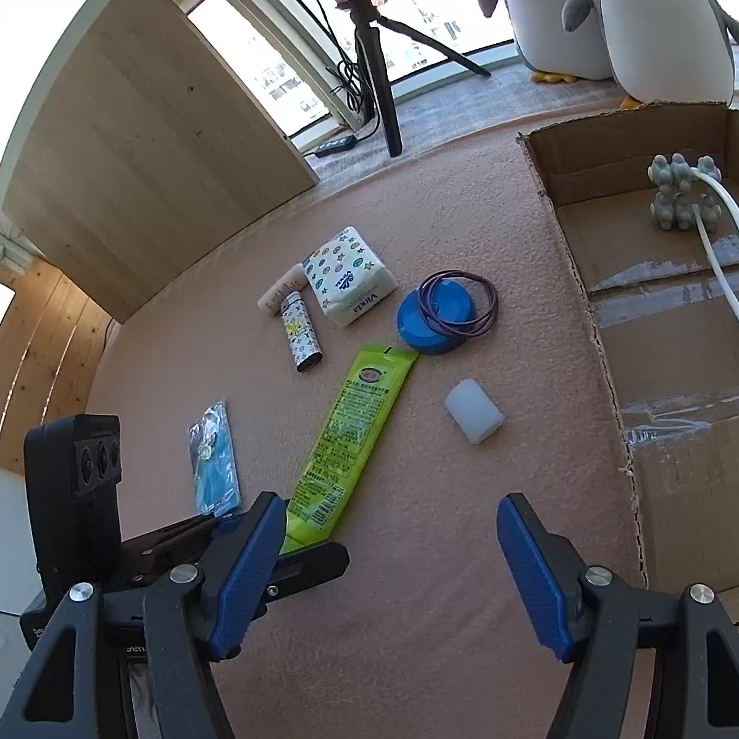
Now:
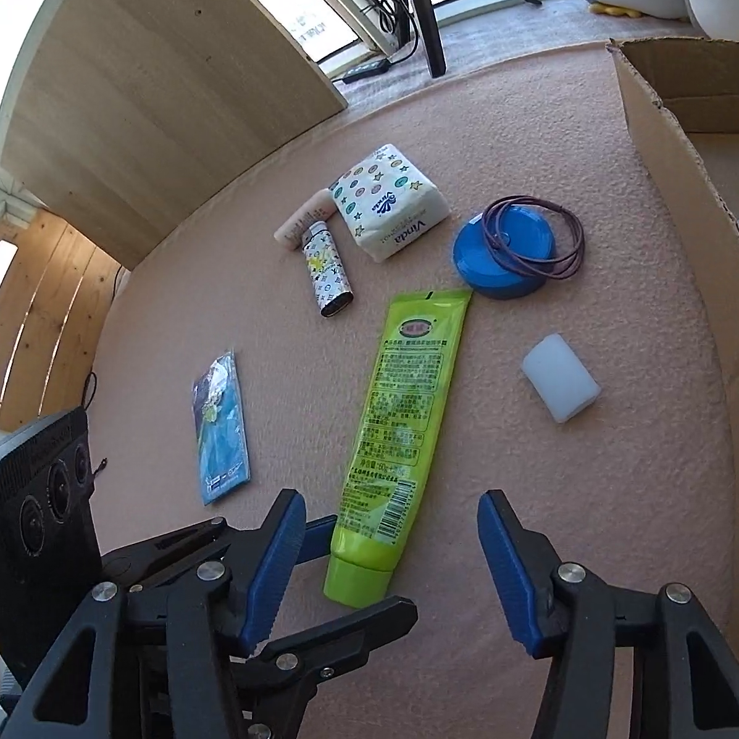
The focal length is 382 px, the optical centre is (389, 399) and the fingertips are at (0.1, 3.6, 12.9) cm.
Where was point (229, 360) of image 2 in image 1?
[221, 408]
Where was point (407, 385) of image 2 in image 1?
[354, 418]
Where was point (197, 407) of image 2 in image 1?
[193, 448]
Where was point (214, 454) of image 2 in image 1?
[209, 486]
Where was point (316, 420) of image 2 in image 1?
[294, 454]
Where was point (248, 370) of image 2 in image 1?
[237, 416]
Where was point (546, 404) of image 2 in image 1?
[463, 430]
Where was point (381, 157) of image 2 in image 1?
[343, 239]
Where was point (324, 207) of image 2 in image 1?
[298, 279]
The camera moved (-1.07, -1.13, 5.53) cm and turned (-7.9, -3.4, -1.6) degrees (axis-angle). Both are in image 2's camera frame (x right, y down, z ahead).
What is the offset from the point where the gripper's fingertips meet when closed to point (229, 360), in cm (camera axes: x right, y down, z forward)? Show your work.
Match in image 1: (221, 408)
Lens distortion: too large to triangulate
Depth ≈ 26.7 cm
Right of the camera ≈ -11.9 cm
Down from the camera ≈ -2.9 cm
From the fingertips = (right, down, depth) - fingertips = (-11.9, -2.9, 26.7) - (0.1, 3.6, 12.9) = (-12.0, -6.5, 13.8) cm
Between the fingers? no
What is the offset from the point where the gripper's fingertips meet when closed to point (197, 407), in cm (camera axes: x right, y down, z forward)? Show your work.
Match in image 1: (193, 448)
Lens distortion: too large to triangulate
Depth ≈ 27.7 cm
Right of the camera ≈ -15.3 cm
Down from the camera ≈ 0.7 cm
From the fingertips = (right, down, depth) - fingertips = (-15.3, 0.7, 27.7) - (0.1, 3.6, 12.9) = (-15.4, -2.9, 14.8) cm
Between the fingers? no
